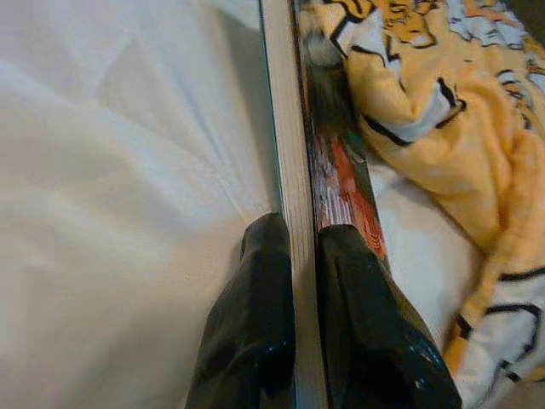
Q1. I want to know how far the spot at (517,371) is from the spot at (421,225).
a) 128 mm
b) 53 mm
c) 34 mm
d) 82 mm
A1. a

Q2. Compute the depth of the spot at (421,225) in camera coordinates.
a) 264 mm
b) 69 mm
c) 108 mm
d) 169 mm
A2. a

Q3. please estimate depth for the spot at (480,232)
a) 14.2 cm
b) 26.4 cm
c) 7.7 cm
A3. b

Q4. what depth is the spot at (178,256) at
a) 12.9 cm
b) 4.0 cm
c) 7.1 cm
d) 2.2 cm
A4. a

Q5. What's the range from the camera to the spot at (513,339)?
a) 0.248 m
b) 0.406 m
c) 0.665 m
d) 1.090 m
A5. a

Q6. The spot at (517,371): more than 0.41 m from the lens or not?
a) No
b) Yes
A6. a

